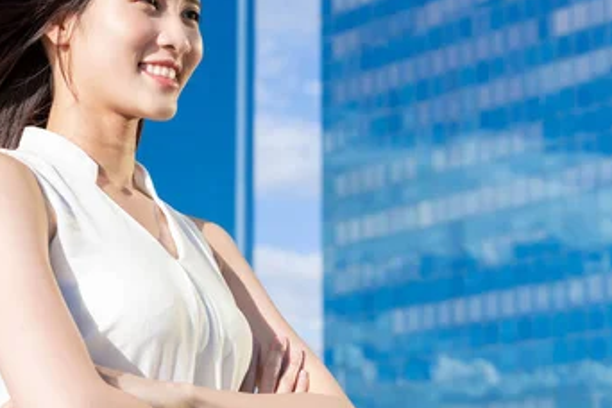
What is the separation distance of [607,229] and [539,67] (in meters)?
6.92

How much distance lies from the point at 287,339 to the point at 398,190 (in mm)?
54892

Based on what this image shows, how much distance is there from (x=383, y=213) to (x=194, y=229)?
55.1 meters

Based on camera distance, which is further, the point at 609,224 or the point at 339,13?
the point at 339,13

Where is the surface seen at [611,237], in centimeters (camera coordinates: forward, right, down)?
(4974, 1058, 114)

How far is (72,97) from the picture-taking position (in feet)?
7.01

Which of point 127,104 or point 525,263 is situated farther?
point 525,263

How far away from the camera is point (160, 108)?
6.74 ft

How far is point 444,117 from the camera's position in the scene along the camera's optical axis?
55729 millimetres

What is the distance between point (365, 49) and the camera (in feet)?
196

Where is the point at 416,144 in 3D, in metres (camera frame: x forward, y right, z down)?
(56.38, 4.35, -2.38)

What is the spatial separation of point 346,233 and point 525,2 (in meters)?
12.0

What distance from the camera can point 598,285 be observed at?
48980mm

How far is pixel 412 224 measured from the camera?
183ft

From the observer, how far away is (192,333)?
196cm

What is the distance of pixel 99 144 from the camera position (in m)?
2.14

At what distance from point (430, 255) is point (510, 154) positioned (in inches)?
195

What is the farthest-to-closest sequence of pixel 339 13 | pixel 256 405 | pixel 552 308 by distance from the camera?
pixel 339 13 > pixel 552 308 > pixel 256 405

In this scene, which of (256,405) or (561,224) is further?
(561,224)

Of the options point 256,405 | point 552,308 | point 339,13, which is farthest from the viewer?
point 339,13

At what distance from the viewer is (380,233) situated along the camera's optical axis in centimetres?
5703

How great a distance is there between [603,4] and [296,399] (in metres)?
51.2

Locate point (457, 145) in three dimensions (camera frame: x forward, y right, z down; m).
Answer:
(54.93, 5.82, -2.24)
